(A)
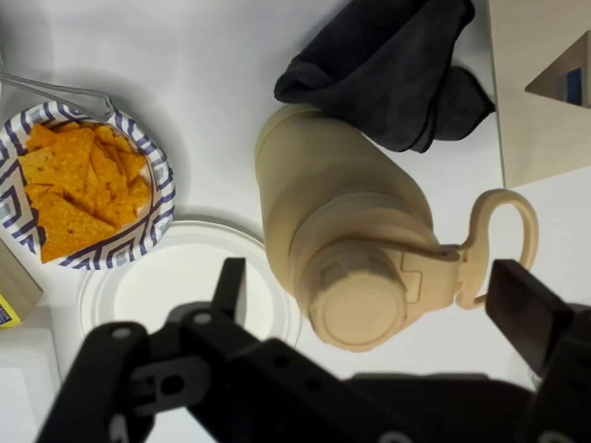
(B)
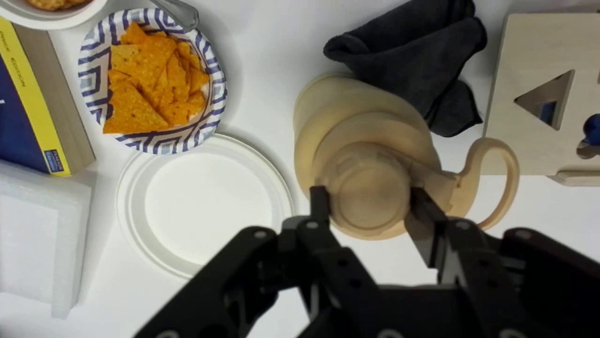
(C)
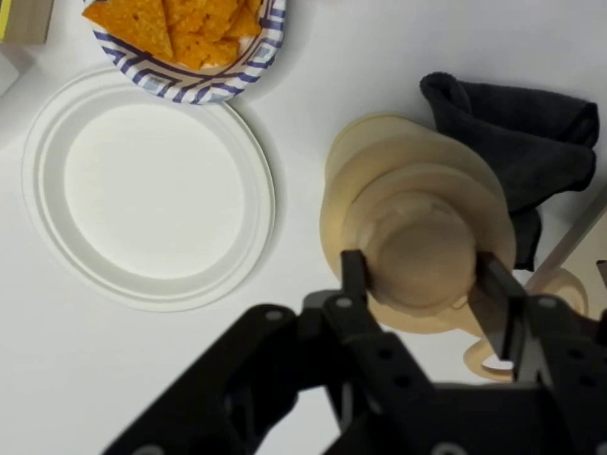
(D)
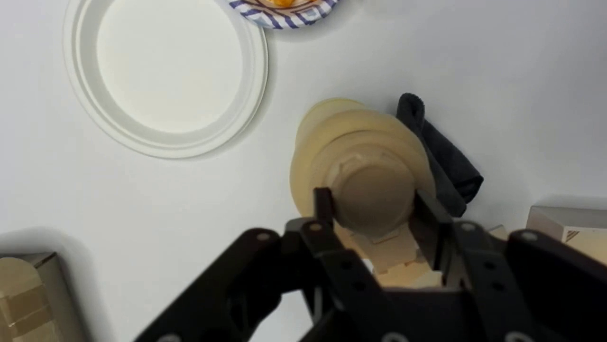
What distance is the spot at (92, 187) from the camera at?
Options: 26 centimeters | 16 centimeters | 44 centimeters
44 centimeters
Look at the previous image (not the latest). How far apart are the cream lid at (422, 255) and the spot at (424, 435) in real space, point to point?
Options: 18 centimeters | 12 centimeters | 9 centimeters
9 centimeters
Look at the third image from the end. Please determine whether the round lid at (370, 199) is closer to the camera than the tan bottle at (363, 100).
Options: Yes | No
Yes
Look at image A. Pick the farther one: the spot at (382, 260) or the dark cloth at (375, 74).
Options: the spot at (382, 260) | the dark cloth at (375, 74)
the dark cloth at (375, 74)
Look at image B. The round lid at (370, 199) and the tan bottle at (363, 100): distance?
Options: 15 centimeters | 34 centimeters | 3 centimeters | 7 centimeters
7 centimeters
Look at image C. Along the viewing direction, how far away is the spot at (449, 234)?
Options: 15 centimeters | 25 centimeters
15 centimeters
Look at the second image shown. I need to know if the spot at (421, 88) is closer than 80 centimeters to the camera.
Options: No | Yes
Yes
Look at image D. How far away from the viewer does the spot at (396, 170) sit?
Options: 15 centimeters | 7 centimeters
15 centimeters
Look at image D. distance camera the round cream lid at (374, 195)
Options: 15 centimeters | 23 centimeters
15 centimeters
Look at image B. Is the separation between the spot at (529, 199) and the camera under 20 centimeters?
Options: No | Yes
No
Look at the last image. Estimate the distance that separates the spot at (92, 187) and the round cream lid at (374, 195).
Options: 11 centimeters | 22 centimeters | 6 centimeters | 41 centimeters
41 centimeters
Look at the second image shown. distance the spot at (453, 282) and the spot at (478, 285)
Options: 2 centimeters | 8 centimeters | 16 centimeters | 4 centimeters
2 centimeters
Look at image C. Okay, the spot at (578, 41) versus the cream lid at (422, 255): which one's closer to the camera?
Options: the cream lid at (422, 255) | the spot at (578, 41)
the cream lid at (422, 255)
